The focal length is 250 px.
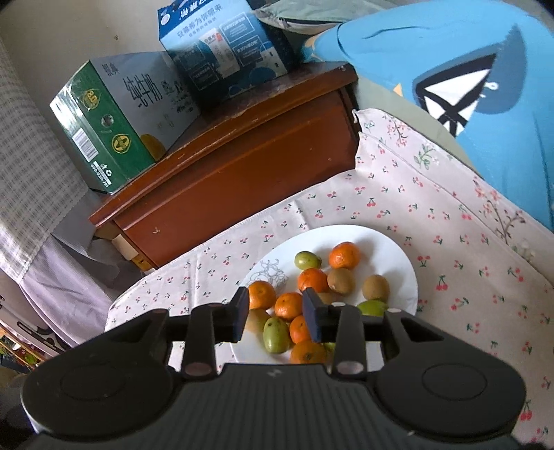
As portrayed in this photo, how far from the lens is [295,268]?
1.007 feet

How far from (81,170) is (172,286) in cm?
56.0

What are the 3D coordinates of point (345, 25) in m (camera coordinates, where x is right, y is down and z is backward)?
(0.096, -0.275, -0.250)

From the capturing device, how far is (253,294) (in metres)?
0.268

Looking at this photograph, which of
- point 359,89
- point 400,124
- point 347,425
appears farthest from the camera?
point 359,89

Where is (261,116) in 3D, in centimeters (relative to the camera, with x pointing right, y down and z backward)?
(-1.5, -15.3, -31.8)

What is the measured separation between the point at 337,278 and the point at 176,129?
1.251ft

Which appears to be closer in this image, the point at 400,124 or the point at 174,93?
the point at 400,124

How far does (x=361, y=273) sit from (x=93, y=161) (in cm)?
40.7

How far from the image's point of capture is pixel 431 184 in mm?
235

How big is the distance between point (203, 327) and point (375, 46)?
0.291m

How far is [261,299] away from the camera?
0.864 ft

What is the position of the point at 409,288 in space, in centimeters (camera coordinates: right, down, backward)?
(12.4, 5.1, -20.7)

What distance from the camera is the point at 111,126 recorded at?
0.290 metres

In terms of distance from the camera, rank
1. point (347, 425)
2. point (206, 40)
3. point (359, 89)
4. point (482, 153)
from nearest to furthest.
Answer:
point (347, 425) → point (482, 153) → point (359, 89) → point (206, 40)

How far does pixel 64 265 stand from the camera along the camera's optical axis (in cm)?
47.2

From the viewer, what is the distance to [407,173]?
274 mm

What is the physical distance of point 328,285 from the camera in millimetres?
248

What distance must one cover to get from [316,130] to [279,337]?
286mm

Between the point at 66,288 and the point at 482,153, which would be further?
the point at 66,288

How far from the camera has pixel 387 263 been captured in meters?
0.241

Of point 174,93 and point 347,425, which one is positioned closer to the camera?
point 347,425

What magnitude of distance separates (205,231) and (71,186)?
45.8 cm
